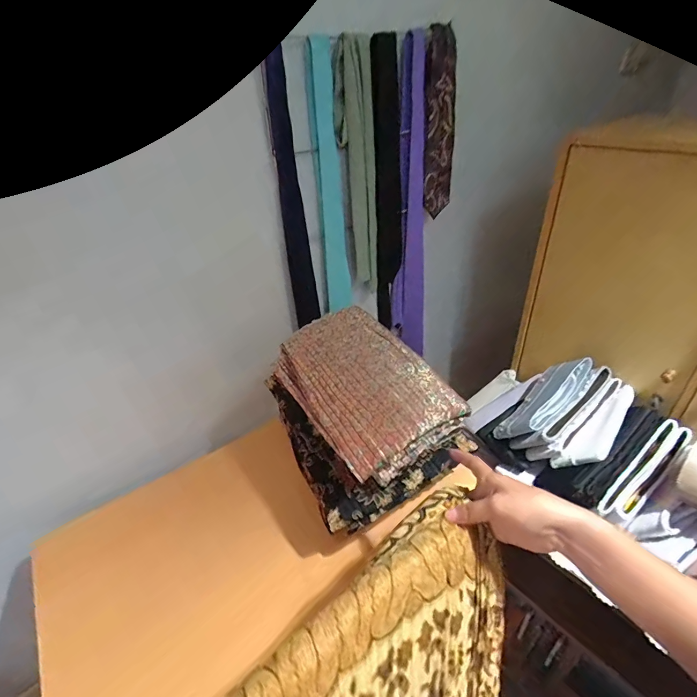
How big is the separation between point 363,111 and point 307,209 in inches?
7.80

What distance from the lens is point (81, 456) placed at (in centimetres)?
82.2

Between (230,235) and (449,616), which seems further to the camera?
(230,235)

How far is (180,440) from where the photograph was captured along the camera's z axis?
0.934m

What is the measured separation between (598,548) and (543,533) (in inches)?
1.68

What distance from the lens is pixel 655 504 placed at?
62.3 centimetres

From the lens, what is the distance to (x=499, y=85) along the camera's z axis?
0.685 metres

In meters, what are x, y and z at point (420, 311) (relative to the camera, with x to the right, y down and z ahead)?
(0.188, -0.096, 1.014)

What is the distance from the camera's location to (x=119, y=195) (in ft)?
3.006

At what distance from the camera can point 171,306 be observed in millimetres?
971

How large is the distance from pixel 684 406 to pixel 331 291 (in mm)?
785

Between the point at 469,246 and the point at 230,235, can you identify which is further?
the point at 469,246

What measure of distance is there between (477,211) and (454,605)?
89.5 cm

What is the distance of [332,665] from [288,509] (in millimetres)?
401

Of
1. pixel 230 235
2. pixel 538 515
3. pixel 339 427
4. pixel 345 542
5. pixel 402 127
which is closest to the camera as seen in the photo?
pixel 538 515

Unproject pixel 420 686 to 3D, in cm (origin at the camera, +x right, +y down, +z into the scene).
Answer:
(6.2, 29.2, 33.7)

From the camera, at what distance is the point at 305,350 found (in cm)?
61.9

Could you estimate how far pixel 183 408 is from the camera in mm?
939

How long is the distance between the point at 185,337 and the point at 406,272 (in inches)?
22.09

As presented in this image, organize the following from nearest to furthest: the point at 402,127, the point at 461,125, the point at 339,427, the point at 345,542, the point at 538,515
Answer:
the point at 538,515 < the point at 339,427 < the point at 345,542 < the point at 402,127 < the point at 461,125

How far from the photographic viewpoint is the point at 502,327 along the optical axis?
1.173 m

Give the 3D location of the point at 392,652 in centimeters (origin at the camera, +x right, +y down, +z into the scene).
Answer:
(3.5, 24.7, 31.6)

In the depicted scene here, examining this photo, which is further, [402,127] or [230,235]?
[230,235]
